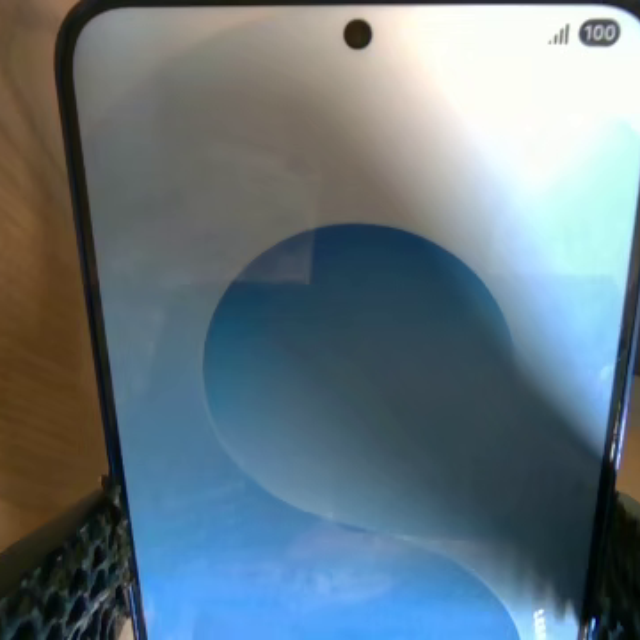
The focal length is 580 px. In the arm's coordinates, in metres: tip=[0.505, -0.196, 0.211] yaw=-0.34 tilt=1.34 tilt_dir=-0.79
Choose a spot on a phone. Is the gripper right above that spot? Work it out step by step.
Phone: at (363, 169)
Going straight down, the gripper lands at: (359, 524)
Gap right in the image: about 0.027 m
Gap up in the image: about 0.050 m
Image right, in the arm's axes = (cos(yaw), sin(yaw)) = (cos(-0.34), sin(-0.34)) = (0.943, -0.333)
Image up, in the arm's axes = (-sin(yaw), cos(yaw)) = (0.333, 0.943)
Move = gap right * image right + gap up * image up = 0.027 * (0.943, -0.333) + 0.050 * (0.333, 0.943) = (0.042, 0.038) m
Target = tip + move = (0.505, -0.196) + (0.042, 0.038) = (0.547, -0.158) m
Distance to move = sqrt(0.042^2 + 0.038^2) = 0.057 m
Lined up (within 0.02 m)? 0.057 >= 0.02, so no
